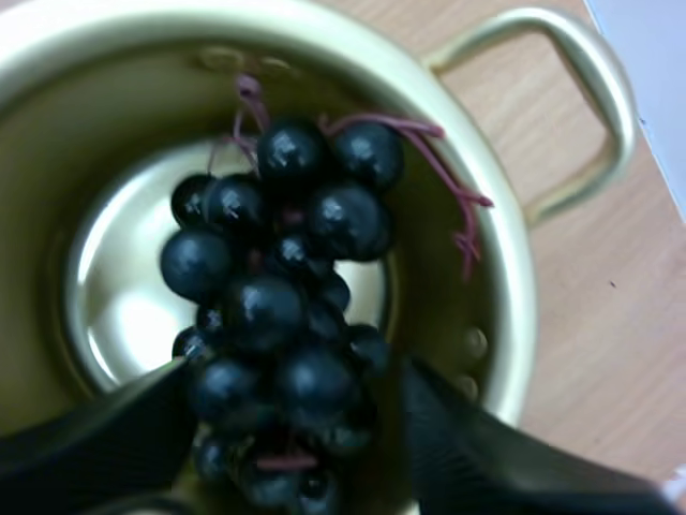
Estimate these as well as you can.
Input: quick check: the surface at [654, 353] or the surface at [137, 144] closer to cam?
Output: surface at [137, 144]
Input: Work out how far the surface at [401, 263] is from the camera's viewpoint. [cm] Digits only.
Output: 16.8
Input: I'd like to know which is nearer the camera: the surface at [585, 310] or the surface at [356, 267].
Output: surface at [356, 267]
